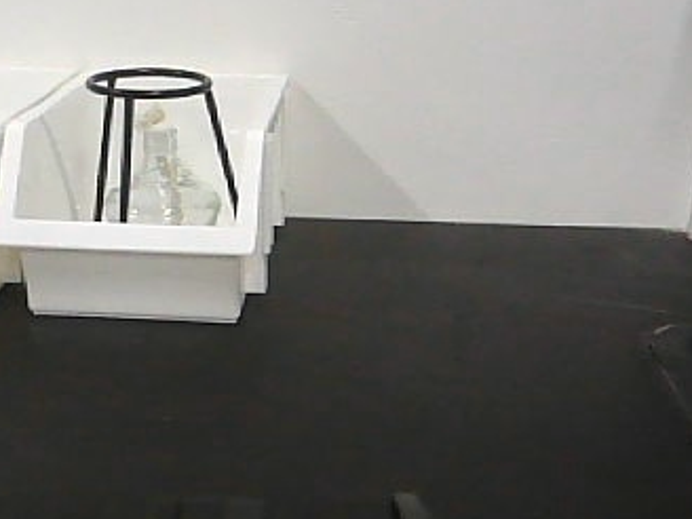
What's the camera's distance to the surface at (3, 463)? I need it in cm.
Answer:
48.0
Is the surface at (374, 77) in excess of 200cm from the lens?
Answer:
Nope.
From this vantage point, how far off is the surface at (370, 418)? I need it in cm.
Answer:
53.5
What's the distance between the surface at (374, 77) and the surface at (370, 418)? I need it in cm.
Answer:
34.6
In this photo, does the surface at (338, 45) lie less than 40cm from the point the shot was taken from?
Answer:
Nope.
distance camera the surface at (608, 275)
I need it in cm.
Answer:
73.6
